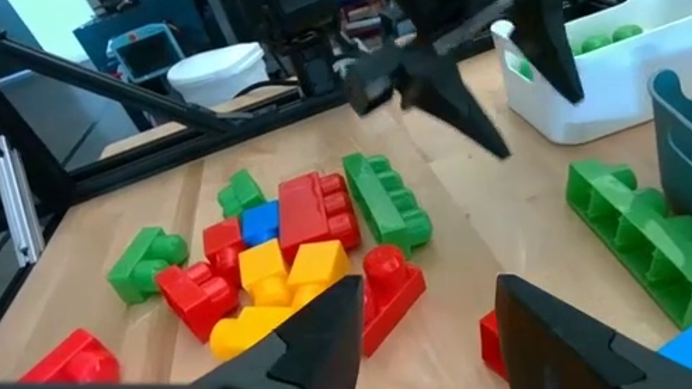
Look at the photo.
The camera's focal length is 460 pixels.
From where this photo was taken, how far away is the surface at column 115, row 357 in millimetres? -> 326
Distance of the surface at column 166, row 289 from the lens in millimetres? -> 331
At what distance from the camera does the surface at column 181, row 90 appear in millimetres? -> 2001
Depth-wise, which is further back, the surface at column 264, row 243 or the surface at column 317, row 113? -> surface at column 317, row 113
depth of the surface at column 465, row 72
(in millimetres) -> 560
